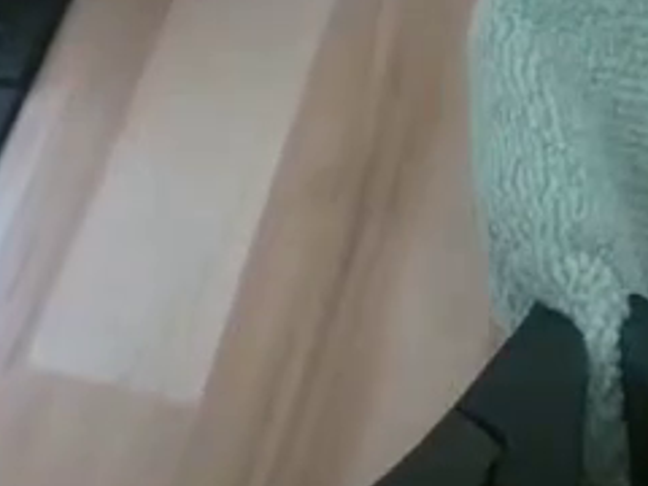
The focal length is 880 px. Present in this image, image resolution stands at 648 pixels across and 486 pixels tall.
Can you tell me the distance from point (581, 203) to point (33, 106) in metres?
0.11

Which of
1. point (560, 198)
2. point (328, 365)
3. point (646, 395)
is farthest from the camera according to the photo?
point (328, 365)

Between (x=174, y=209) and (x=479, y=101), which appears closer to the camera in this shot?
(x=479, y=101)

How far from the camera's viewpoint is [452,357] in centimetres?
14.1

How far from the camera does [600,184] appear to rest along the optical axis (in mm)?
109

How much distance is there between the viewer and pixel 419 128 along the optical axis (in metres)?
0.15

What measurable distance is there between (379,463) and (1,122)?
98 mm

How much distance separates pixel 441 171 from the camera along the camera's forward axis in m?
0.15

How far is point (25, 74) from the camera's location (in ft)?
0.59

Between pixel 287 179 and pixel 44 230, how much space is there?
0.148 ft

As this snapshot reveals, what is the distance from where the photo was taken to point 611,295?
10.1 cm

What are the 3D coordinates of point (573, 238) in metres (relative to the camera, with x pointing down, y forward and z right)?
(0.000, 0.107, 0.031)

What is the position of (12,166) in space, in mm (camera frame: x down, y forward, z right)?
(-15, 175, -56)

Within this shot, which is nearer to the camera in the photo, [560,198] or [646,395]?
[646,395]

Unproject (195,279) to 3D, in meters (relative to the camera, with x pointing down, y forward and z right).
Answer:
(0.006, 0.158, -0.021)

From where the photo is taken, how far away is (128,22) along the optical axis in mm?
178

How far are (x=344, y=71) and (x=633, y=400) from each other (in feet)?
0.32

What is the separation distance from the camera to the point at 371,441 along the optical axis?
140 millimetres

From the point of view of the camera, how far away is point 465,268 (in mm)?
144

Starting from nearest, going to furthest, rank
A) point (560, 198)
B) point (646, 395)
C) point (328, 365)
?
point (646, 395) < point (560, 198) < point (328, 365)

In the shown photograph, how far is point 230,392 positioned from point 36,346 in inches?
1.43

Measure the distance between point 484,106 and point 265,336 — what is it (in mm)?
57

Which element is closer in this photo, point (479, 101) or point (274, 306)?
point (479, 101)
